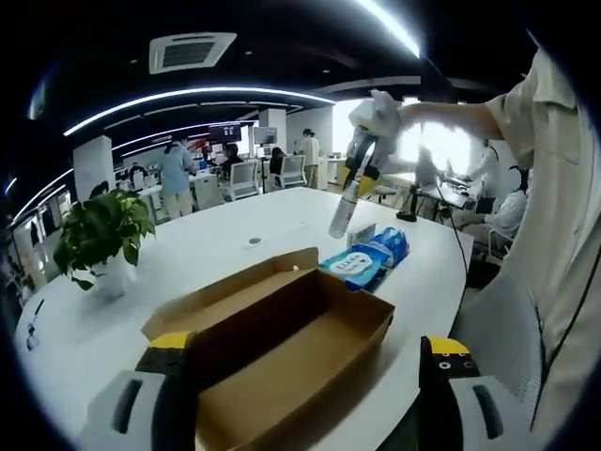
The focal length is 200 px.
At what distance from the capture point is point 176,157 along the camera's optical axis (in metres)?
1.948

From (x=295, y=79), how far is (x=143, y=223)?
15.671 feet

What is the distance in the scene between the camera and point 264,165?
11.287 feet

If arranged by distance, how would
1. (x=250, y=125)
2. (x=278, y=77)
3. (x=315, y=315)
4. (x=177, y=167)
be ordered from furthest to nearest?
1. (x=250, y=125)
2. (x=278, y=77)
3. (x=177, y=167)
4. (x=315, y=315)

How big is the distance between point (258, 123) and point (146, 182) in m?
3.699

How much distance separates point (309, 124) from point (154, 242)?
5627 mm

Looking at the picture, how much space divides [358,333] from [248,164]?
2.632 metres

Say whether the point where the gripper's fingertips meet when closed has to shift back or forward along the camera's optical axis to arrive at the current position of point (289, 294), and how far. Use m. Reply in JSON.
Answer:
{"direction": "forward", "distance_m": 0.190}

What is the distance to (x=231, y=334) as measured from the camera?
0.247 meters

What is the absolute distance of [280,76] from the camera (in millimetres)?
3152

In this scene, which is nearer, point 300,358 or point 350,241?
point 300,358

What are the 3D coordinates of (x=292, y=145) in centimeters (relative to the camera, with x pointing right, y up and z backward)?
(-53.4, 308.8, -557.6)

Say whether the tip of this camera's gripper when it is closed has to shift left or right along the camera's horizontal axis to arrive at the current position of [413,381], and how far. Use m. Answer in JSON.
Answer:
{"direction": "right", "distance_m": 0.162}

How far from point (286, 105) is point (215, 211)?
5.494 m

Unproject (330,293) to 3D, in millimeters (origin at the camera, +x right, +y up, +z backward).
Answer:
(36, -86, -343)

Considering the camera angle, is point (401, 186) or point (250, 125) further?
point (250, 125)

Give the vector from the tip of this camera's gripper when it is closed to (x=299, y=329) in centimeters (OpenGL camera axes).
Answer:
(-1.6, -10.0, -20.6)

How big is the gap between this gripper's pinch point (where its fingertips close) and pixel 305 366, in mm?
192

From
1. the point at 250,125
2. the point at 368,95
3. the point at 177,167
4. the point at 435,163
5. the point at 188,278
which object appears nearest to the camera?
the point at 188,278

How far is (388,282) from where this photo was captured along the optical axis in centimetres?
44.1

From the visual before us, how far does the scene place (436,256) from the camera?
0.531m

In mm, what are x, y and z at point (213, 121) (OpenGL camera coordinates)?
(-3072, 3936, -4881)

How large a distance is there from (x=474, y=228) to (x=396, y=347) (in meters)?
1.649

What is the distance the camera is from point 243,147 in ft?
15.337

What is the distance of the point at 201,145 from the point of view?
4954 mm

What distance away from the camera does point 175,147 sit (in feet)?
6.199
